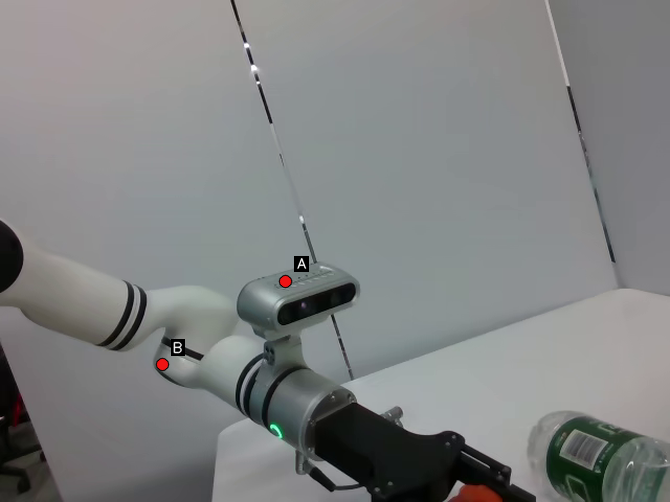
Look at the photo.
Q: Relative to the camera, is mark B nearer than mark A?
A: no
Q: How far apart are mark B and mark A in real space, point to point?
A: 16.2 cm
